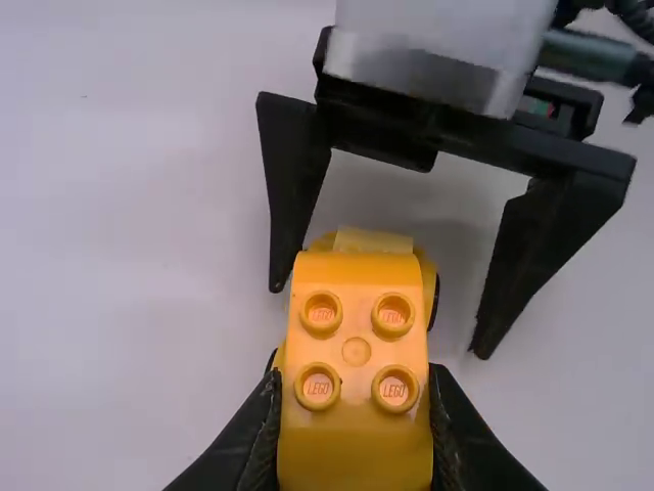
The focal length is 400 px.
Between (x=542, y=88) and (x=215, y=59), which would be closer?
(x=542, y=88)

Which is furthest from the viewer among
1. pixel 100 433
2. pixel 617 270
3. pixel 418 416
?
pixel 617 270

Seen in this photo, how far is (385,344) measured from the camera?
0.088 metres

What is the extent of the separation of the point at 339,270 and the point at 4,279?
0.189 metres

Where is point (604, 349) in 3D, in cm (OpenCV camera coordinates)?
(12.3, 4.6, 18.1)

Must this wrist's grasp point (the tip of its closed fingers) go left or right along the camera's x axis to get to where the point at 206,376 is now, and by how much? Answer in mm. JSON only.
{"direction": "left", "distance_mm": 56}

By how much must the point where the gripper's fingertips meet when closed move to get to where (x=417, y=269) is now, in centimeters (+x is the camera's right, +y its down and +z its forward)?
(2.0, -2.9, 0.4)

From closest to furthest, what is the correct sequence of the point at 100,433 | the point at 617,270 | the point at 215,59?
the point at 100,433
the point at 617,270
the point at 215,59

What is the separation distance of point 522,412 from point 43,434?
7.61 inches

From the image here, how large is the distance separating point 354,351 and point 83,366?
0.471 feet

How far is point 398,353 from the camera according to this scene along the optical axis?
0.087 meters

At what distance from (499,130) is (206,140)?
0.183 metres

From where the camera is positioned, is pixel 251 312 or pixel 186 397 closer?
pixel 186 397

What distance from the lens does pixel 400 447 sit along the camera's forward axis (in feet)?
0.262

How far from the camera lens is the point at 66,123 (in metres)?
0.259

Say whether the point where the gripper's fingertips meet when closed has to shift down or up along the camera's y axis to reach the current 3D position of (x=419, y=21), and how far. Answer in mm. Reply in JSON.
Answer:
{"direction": "up", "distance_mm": 82}

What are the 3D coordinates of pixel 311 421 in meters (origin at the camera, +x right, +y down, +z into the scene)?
(-0.005, 0.035, 0.082)

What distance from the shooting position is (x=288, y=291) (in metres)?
0.193

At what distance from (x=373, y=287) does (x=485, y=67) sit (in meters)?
0.054

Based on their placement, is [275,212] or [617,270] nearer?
[275,212]

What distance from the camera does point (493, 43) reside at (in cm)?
8.0

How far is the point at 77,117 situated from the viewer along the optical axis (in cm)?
26.3

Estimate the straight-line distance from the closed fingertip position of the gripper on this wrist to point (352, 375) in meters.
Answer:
0.012

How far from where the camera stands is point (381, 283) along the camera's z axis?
0.096 meters

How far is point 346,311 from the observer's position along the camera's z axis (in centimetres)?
9.2

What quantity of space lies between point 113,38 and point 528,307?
358 millimetres

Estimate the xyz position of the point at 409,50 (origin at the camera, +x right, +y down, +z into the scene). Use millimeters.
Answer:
(16, -44, 87)
